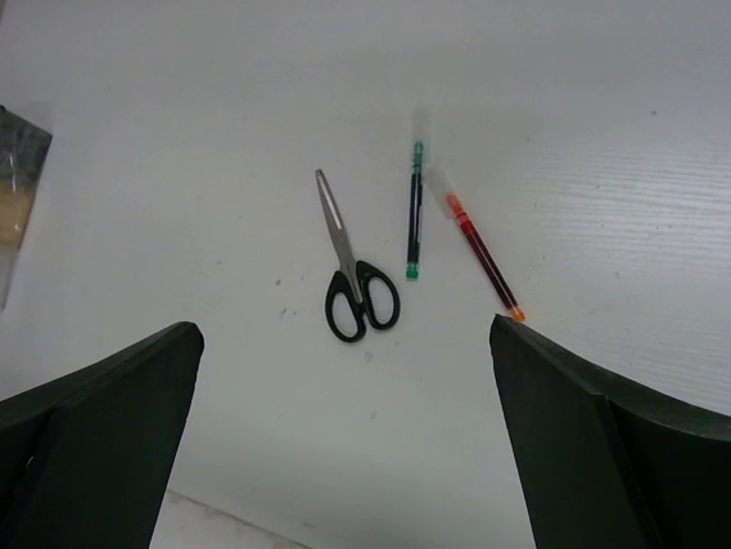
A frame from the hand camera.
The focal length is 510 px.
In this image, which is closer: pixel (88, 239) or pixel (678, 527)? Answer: pixel (678, 527)
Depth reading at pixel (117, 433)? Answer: 99 millimeters
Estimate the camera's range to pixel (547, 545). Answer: 108 millimeters
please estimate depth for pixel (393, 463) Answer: 390 millimeters
